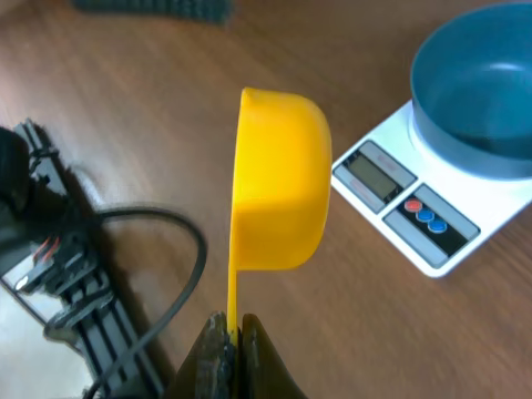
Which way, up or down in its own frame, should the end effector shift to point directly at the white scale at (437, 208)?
Down
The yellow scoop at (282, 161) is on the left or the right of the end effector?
Right
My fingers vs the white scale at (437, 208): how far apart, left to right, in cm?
Right by 18.9 cm
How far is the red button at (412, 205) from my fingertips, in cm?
Approx. 31.1 cm
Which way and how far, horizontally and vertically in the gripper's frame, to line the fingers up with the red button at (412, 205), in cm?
Right by 17.0 cm / down by 8.1 cm
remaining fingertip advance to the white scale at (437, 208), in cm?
Approx. 23.9 cm
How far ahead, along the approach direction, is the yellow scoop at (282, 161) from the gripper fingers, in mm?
Approx. 21 mm
